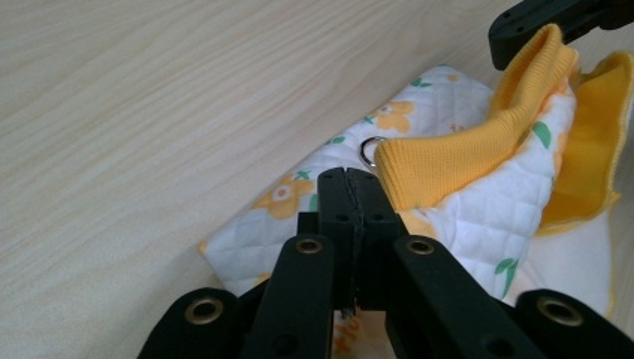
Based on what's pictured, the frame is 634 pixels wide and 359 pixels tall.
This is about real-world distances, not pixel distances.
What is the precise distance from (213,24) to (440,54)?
0.17 metres

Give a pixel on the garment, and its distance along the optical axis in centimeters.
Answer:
(465,217), 11.9 centimeters

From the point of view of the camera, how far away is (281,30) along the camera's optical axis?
23.2 cm

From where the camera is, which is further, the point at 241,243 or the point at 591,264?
the point at 591,264

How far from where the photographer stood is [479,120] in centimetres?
19.2

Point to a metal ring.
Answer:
[370, 150]

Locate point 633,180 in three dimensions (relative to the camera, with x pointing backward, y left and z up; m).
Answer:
(-0.240, -0.235, 0.000)

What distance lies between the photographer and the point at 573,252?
0.20 metres

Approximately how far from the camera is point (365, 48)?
0.797 feet

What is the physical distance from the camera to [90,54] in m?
0.19

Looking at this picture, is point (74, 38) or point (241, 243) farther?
point (74, 38)

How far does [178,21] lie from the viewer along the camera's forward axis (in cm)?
21.4

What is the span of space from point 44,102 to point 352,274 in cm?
18.3

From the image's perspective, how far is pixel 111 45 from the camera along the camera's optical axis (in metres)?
0.19

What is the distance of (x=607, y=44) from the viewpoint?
0.33 meters

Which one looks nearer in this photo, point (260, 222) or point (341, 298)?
point (341, 298)

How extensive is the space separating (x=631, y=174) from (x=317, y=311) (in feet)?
0.99

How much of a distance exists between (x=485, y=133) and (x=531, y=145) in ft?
0.11

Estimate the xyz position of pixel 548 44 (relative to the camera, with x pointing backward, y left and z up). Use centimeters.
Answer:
(-14.1, -10.1, 5.9)
